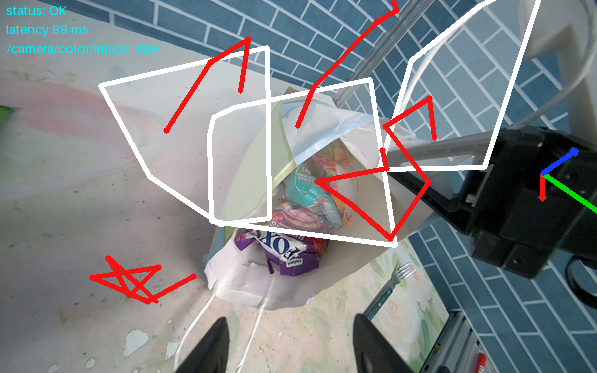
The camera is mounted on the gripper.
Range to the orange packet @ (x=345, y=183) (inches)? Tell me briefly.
Close to 10.7 inches.
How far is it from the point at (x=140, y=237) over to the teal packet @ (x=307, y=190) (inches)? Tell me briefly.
Approximately 8.2 inches.
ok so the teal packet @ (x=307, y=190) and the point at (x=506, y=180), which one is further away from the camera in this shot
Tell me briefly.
The teal packet @ (x=307, y=190) is more distant.
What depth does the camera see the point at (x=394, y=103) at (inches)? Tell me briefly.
Somewhere near 25.4 inches.
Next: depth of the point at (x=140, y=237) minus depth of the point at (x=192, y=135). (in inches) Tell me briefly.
Around -4.0 inches, I think.
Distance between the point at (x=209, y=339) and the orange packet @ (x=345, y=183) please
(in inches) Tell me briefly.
Close to 9.1 inches.
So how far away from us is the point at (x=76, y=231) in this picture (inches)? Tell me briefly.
Around 8.5 inches.
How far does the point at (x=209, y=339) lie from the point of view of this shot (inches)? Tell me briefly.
The camera is 3.1 inches from the point at (x=209, y=339).
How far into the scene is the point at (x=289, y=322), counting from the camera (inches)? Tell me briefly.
It's 11.7 inches away.
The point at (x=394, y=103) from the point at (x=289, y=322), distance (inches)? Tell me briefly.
roughly 25.7 inches
